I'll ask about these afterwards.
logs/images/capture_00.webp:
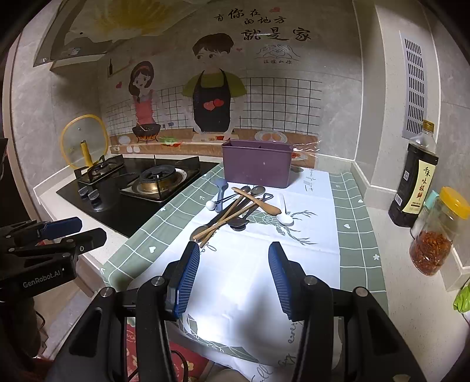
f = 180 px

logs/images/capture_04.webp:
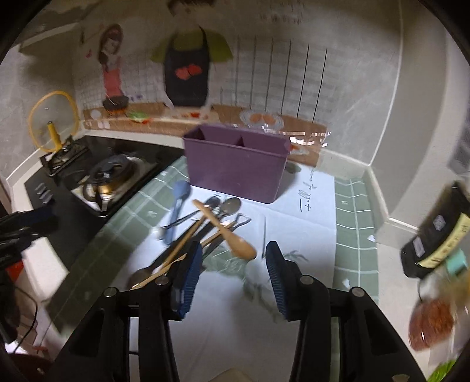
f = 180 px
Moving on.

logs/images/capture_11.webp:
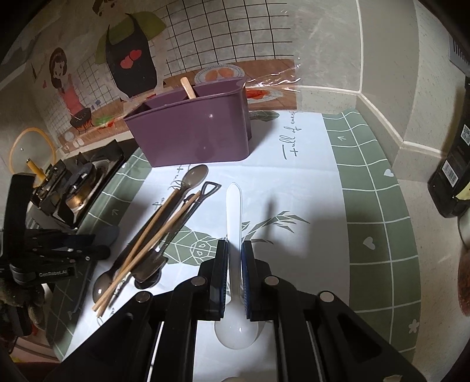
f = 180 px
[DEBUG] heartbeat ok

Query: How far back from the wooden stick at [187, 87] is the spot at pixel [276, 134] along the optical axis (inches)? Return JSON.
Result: {"estimate_in": 2.1}
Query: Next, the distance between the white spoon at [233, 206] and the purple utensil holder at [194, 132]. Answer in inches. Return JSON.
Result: {"estimate_in": 6.5}
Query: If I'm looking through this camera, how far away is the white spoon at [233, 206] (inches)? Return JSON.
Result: {"estimate_in": 4.3}
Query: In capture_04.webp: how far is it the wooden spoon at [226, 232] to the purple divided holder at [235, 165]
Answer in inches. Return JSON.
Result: {"estimate_in": 4.5}
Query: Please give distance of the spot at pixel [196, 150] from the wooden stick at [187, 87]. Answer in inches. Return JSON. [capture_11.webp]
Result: {"estimate_in": 4.2}
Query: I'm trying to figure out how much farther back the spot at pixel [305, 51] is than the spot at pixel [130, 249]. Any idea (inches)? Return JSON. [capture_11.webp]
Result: {"estimate_in": 1.9}
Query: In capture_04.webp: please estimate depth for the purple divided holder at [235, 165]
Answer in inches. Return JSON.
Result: {"estimate_in": 11.9}
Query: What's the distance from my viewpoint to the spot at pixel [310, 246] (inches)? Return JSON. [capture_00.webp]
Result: {"estimate_in": 11.7}
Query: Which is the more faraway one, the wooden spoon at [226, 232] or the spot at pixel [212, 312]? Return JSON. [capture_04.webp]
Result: {"estimate": "wooden spoon at [226, 232]"}
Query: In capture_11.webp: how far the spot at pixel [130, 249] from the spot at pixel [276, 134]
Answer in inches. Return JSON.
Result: {"estimate_in": 11.2}
